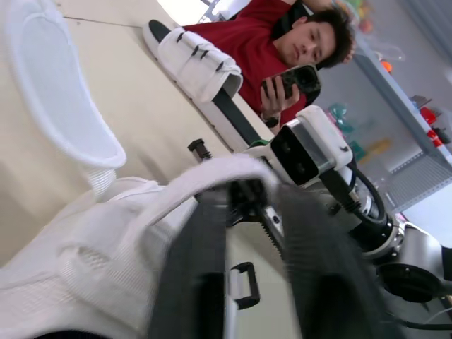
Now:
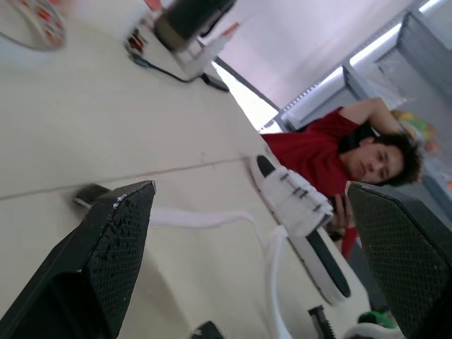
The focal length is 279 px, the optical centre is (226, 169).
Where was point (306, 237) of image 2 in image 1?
[213, 100]
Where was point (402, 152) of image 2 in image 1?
[334, 28]
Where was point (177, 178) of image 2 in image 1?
out of view
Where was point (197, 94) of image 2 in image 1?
out of view
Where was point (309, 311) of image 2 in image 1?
[189, 147]
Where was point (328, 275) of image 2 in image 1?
[239, 135]
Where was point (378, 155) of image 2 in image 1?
[311, 35]
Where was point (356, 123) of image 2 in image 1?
[287, 3]
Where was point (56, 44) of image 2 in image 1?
out of view
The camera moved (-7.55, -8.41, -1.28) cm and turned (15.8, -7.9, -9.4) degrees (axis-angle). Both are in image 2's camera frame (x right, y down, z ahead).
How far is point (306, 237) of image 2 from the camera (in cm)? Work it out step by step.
Match in image 1: (213, 100)
Lens distortion: small
Corrected for the turn = (213, 100) rotated by (-15.8, 7.9, 9.4) degrees = (256, 180)
Disparity in y = 180 - 237 = -57 px
Pixels from centre = 180 - 169 = 11 px
Depth = (focal length · move down - pixels from centre · move ahead) / disparity = (279 · (-8.41) - 11 · (-1.28)) / (-57) = (-2346.39 - (-14.08)) / (-57) = -2332.31 / (-57) = 40.9 cm
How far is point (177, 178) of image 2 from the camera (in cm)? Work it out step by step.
Match in image 1: out of view, so can't triangulate
Depth ≈ 26.6 cm
